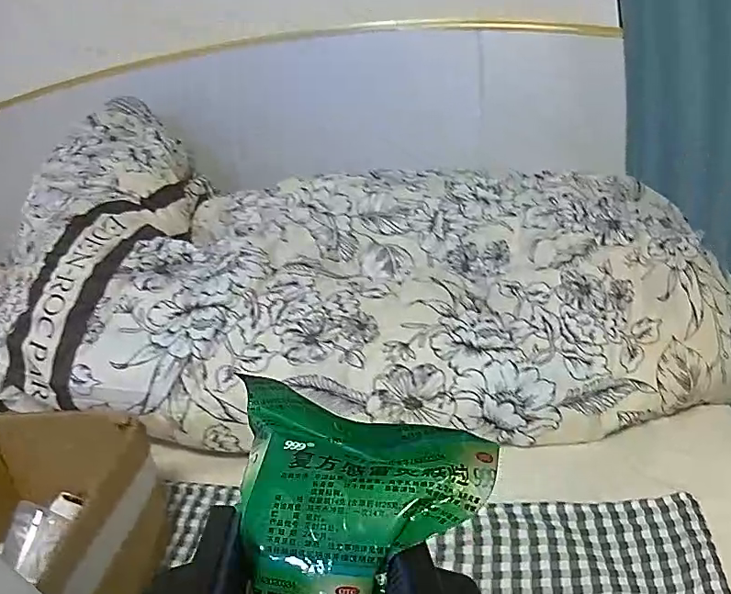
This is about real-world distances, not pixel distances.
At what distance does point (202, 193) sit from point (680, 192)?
1115mm

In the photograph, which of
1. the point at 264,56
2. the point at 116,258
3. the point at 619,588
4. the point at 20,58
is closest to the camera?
the point at 619,588

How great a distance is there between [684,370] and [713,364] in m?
0.053

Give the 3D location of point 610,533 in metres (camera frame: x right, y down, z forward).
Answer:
(0.252, 0.227, 0.497)

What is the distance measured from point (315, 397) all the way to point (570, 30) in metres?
1.009

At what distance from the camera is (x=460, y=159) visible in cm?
128.0

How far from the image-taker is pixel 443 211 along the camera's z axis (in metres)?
0.879

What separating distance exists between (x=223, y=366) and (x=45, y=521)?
0.287 meters

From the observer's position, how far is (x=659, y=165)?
1.218 m

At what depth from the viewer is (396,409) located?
0.649 metres

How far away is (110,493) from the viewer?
1.396 ft

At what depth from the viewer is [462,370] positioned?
0.660 meters

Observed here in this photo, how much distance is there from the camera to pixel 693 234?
811mm

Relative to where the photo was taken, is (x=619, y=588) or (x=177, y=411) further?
(x=177, y=411)

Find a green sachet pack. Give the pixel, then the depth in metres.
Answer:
[350, 543], 0.096 metres

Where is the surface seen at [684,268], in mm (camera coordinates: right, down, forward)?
(468, -56, 740)

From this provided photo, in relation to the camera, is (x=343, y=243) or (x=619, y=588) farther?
(x=343, y=243)

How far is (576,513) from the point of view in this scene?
0.528 metres
